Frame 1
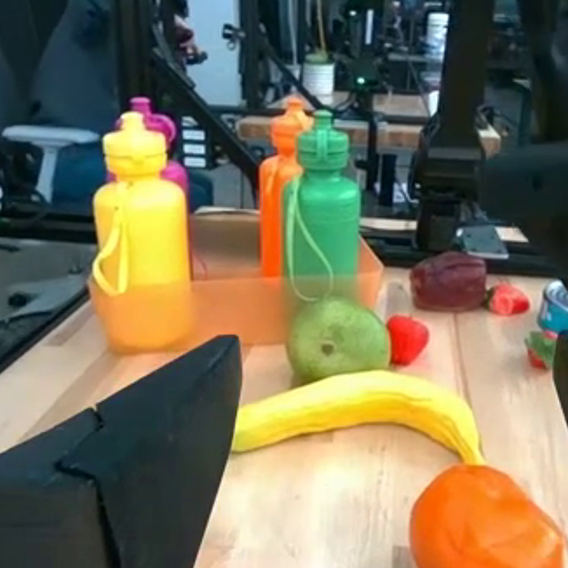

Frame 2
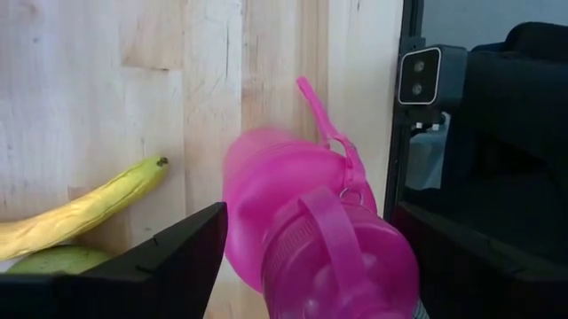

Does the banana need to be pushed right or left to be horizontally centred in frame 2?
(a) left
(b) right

b

